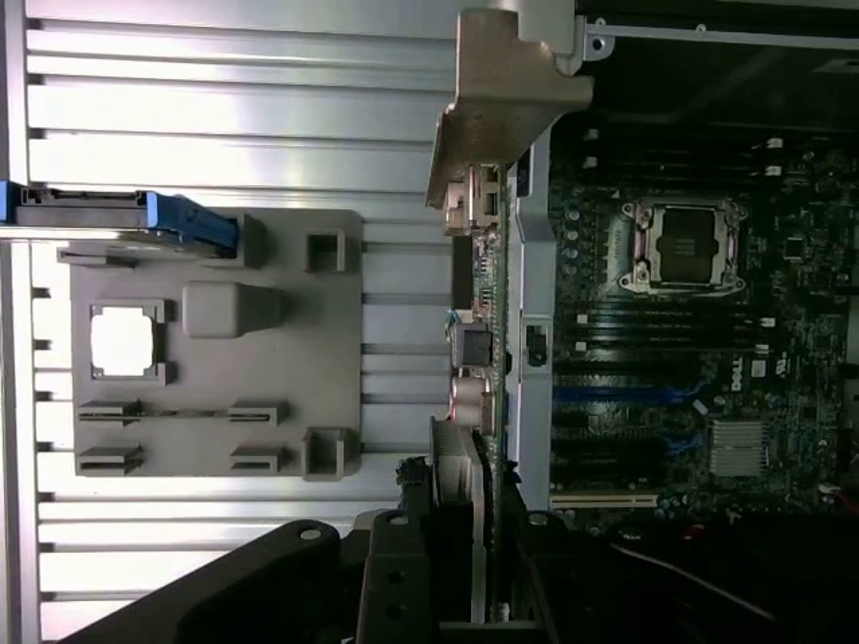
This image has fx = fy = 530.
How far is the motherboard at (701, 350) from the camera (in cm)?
41.7
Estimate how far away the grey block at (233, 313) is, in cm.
27.0
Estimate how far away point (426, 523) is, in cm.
11.3
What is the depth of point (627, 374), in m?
0.408
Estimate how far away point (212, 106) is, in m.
0.398
